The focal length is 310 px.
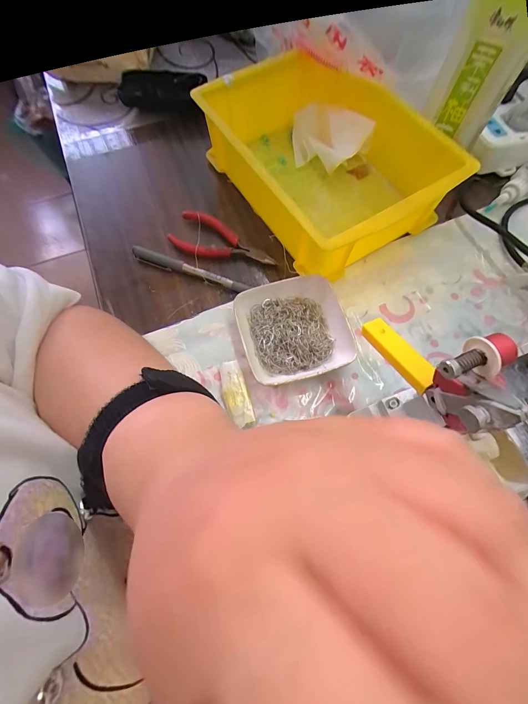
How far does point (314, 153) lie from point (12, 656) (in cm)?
46.8

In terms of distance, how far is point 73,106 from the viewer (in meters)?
0.418

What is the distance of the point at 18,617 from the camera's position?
110 mm

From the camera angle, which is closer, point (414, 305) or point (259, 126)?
point (414, 305)

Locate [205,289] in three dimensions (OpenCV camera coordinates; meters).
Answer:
(-0.060, -0.064, 0.324)

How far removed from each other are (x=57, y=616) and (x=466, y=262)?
412 mm

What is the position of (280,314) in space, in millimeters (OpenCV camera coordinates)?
(16, -36, 299)

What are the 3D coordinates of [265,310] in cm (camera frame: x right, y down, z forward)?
(0.1, -4.0, 30.3)

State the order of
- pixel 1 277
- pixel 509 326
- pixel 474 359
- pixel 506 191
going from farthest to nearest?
pixel 506 191
pixel 509 326
pixel 1 277
pixel 474 359

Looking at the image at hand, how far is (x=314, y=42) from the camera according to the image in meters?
0.321

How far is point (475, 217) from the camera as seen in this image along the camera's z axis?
1.175ft

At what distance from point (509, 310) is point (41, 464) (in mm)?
395

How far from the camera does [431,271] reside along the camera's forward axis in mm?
330

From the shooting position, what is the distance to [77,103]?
0.415 m

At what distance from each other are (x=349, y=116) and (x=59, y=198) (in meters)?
1.321

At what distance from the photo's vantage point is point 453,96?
282 millimetres

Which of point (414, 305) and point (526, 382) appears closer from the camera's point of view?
point (526, 382)

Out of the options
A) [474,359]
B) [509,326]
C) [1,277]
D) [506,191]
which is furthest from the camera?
[506,191]

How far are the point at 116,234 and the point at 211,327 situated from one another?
23.0 centimetres

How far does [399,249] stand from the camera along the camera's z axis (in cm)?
34.2

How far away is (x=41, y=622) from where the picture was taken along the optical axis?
0.113 metres

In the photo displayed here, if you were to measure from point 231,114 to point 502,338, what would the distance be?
0.340 m

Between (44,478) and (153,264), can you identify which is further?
(153,264)
